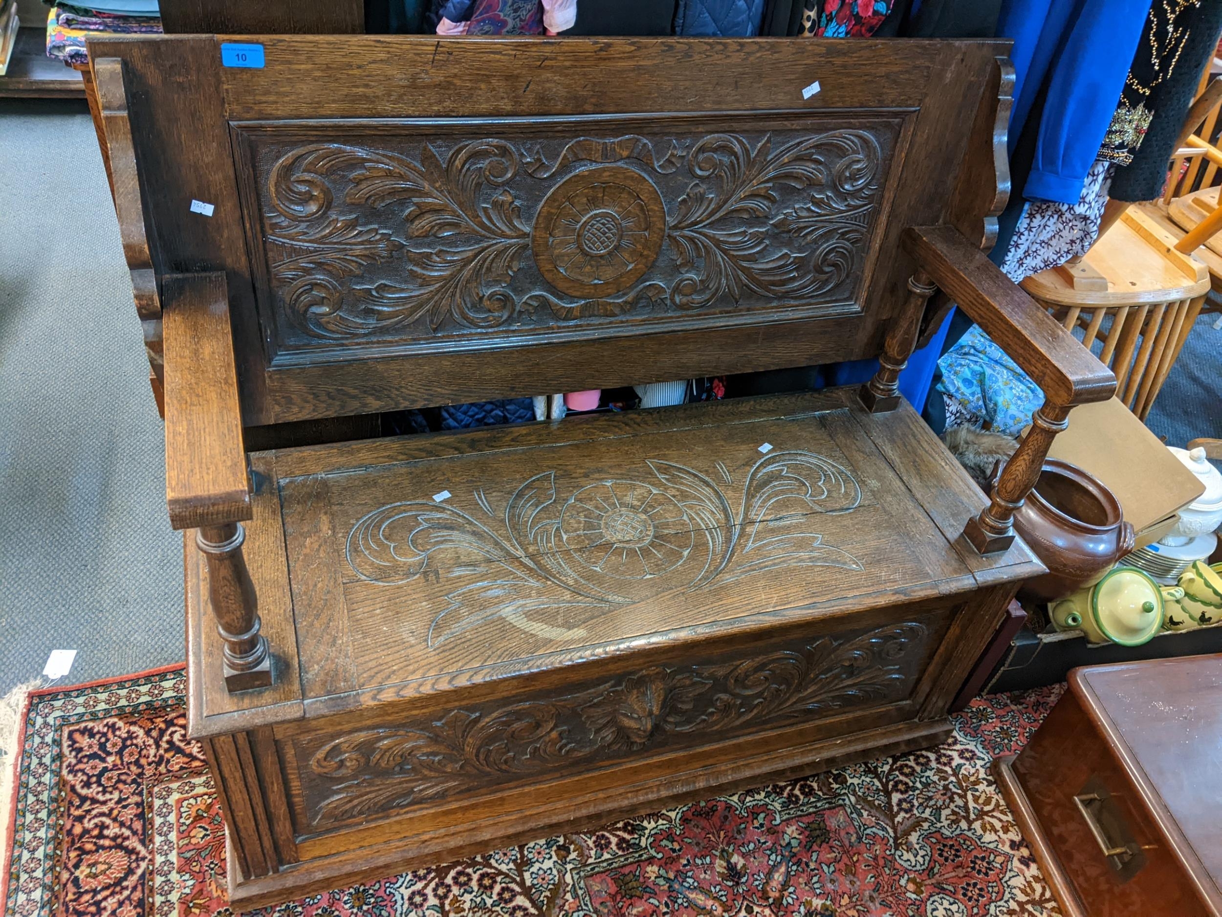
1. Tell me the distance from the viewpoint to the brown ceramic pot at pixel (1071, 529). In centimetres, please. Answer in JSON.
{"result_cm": 155.3}
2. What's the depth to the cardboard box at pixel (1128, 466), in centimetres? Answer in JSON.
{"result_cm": 173.5}
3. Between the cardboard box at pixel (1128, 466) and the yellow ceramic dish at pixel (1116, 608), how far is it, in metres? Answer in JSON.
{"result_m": 0.253}
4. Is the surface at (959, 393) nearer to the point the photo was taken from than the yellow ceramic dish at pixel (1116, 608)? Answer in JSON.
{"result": false}
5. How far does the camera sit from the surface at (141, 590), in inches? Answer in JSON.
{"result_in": 64.6}
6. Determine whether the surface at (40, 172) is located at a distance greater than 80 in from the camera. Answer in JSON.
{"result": true}
